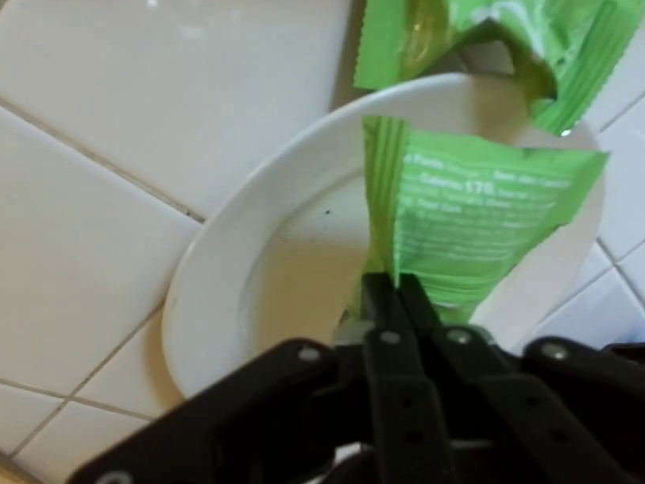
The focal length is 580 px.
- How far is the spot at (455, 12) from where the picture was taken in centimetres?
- 17.0cm
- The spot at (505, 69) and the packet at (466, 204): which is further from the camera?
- the spot at (505, 69)
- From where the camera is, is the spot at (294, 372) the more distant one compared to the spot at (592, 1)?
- no
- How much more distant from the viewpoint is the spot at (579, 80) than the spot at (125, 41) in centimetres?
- 2.9cm
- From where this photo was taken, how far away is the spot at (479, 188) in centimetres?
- 15.4cm
